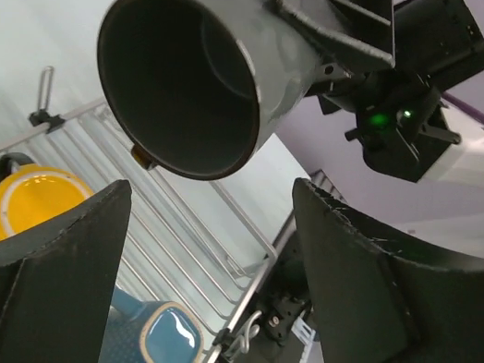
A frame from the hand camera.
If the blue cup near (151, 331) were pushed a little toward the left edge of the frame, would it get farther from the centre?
Yes
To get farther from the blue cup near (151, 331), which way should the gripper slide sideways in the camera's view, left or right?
Right
